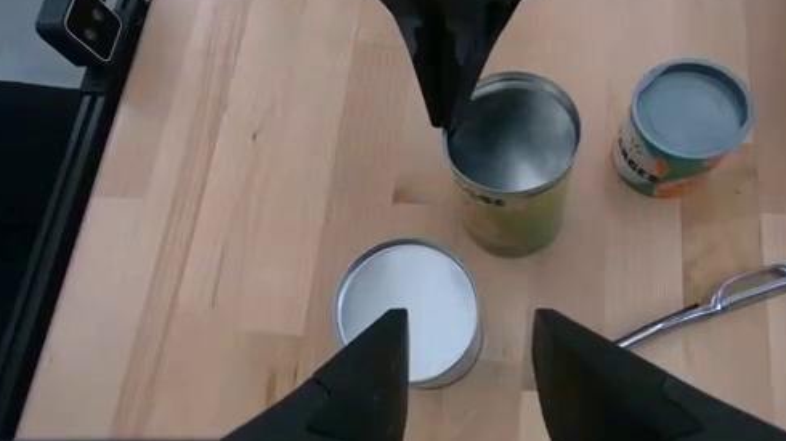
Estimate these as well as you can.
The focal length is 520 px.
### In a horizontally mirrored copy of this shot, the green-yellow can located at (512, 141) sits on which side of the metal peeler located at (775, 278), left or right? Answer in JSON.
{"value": "right"}

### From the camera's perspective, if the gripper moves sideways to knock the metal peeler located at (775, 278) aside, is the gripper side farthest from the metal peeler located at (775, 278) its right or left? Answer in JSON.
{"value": "left"}

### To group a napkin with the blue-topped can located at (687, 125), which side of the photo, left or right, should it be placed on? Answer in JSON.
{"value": "right"}

